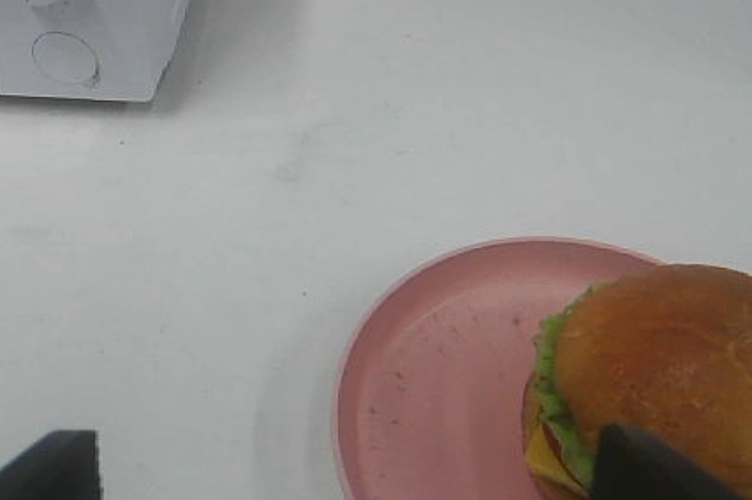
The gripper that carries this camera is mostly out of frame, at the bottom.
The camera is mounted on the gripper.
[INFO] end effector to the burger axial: 16.1 cm.
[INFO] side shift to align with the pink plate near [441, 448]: Right 4.7 cm.
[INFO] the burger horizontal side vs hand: Right.
